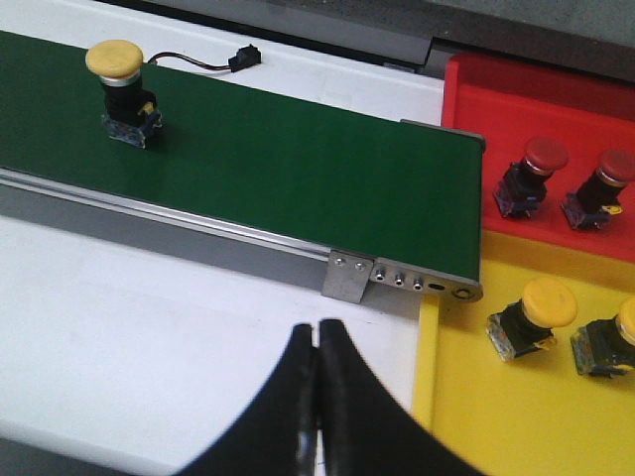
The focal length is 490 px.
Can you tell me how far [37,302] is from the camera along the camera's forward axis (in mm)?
382

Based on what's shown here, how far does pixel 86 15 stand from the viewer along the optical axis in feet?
1.958

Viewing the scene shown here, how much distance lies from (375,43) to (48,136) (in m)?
0.374

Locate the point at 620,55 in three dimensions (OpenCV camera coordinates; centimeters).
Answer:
(31.7, -17.7, 50.9)

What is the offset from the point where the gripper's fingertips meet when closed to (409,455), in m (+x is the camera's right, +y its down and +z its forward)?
(0.009, -0.003, -0.053)

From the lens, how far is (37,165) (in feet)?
1.216

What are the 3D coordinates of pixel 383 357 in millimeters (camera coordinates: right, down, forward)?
(54, 102, 383)

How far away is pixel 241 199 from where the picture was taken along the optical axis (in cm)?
37.1

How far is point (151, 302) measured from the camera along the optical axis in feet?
1.282

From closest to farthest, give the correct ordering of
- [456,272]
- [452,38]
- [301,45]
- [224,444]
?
[224,444] < [456,272] < [452,38] < [301,45]

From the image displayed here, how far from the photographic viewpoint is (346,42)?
0.592 meters

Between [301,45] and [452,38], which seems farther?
[301,45]

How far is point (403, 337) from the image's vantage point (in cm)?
39.5

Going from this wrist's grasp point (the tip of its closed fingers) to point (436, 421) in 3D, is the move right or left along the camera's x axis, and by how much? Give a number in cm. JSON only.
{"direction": "right", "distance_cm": 8.5}

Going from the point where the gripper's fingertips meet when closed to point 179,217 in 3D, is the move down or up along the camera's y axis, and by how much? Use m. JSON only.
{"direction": "up", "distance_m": 0.039}

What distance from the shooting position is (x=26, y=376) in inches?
13.76

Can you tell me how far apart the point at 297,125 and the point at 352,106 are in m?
0.146

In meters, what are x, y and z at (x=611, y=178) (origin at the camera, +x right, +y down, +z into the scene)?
(0.251, -0.040, 0.417)

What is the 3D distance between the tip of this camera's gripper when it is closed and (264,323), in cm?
28.1

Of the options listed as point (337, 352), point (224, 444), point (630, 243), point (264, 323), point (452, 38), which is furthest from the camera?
point (452, 38)

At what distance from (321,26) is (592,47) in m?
0.293

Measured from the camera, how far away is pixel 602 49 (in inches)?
20.04

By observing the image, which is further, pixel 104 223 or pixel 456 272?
pixel 104 223

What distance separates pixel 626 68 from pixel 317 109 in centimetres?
34.2

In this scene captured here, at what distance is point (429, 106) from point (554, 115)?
0.146m

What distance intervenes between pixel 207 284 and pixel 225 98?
163mm
